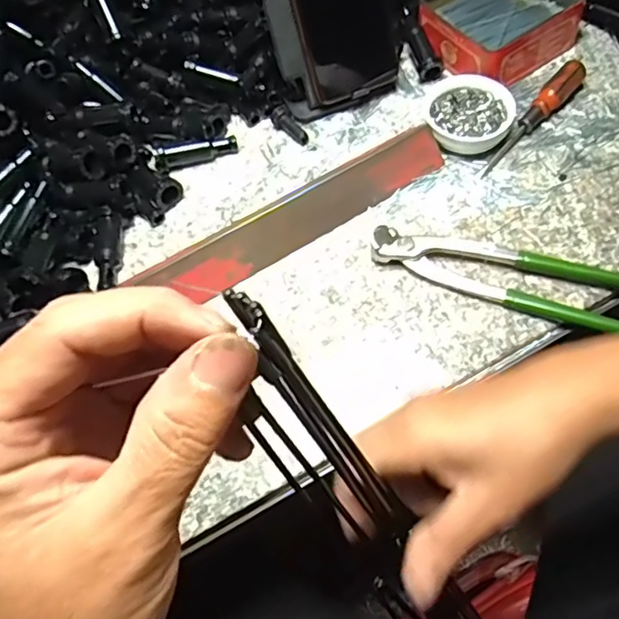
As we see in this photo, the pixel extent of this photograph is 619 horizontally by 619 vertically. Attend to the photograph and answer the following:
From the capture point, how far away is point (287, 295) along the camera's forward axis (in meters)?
0.434

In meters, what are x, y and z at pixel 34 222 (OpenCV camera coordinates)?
(-0.196, -0.065, 0.461)

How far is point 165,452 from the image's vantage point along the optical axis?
151 millimetres

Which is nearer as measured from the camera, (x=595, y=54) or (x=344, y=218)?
(x=344, y=218)

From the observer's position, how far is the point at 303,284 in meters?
0.437

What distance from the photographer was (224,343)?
15.4 centimetres

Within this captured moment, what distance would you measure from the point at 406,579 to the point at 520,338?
0.650 feet

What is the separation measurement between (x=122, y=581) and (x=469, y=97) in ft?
1.480

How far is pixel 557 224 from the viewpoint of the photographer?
1.414 ft

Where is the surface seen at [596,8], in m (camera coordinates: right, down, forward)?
(0.274, -0.288, 0.526)

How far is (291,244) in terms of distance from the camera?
0.449 m

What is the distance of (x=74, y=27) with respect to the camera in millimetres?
505

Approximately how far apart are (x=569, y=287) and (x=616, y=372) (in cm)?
14.9

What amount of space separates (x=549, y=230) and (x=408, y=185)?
115 mm

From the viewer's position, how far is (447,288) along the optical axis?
1.364 feet

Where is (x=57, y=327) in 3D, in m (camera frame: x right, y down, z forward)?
(-0.059, 0.004, 0.151)

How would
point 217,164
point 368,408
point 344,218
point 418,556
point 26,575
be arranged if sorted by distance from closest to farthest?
point 26,575
point 418,556
point 368,408
point 344,218
point 217,164

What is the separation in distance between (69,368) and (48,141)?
0.405m

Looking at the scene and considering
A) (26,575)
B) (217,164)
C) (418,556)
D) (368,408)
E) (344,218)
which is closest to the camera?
(26,575)

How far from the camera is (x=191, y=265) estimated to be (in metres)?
0.429

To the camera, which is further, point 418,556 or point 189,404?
point 418,556

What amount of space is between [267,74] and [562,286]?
29.8 cm

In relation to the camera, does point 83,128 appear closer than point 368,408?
No
